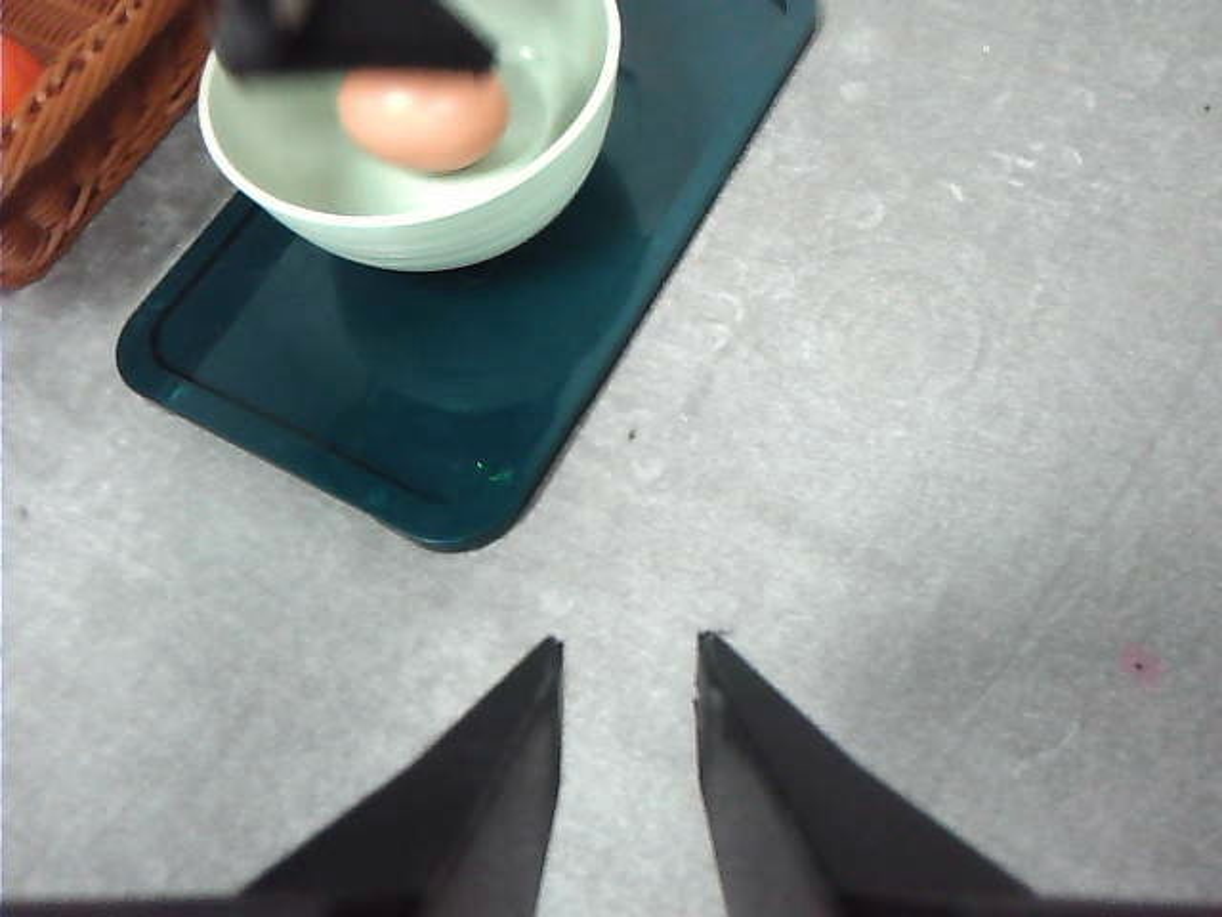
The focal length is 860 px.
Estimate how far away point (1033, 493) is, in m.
0.260
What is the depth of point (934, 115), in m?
0.319
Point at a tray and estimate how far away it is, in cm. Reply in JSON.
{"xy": [422, 396], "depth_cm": 28.8}
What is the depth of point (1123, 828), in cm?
22.3
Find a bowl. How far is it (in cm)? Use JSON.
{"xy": [277, 142], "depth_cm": 28.4}
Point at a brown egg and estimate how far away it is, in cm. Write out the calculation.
Location: (422, 119)
Edge pixels: (340, 120), (506, 120)
Span in the image = 506 - 340 = 166 px
Real span: about 5.4 cm
Depth = focal length * real span / span in the image = 860 * 5.4 / 166 = 28.0 cm
